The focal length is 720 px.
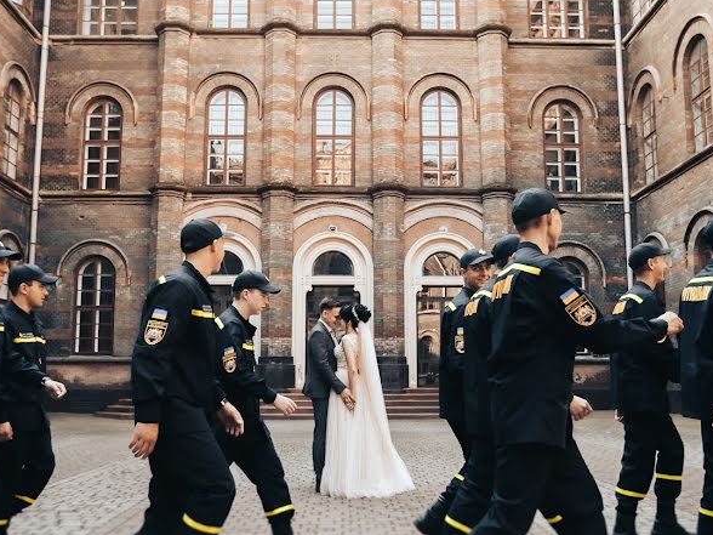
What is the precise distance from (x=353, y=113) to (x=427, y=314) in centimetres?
673

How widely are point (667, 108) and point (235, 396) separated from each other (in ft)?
61.7

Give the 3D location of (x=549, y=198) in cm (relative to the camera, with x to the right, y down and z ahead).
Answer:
(106, -38, 397)

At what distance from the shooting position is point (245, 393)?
17.5ft

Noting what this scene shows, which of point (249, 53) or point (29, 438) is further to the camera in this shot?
point (249, 53)

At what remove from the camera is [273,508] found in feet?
16.9

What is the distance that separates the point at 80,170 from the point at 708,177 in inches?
708

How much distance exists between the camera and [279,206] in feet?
70.9

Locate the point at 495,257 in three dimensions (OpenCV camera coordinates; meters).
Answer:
(1.11, -0.07, 5.76)

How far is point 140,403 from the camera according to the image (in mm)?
3754

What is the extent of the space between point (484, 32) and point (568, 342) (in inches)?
821

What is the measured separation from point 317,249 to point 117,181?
266 inches

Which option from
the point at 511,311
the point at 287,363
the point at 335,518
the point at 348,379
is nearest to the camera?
the point at 511,311

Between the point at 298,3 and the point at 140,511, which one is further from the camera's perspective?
the point at 298,3

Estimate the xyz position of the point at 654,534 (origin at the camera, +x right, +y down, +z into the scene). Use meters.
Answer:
(2.32, 2.08, 5.56)

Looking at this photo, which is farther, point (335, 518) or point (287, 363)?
point (287, 363)

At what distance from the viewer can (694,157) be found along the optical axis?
1847 cm

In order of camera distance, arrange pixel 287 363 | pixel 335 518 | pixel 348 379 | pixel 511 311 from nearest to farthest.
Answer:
pixel 511 311 → pixel 335 518 → pixel 348 379 → pixel 287 363

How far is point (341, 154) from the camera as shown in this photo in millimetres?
22615

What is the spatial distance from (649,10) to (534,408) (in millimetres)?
21187

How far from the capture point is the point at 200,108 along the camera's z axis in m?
22.6

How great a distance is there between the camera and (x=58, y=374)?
68.6 feet

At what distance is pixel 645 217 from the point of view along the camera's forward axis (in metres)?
21.7
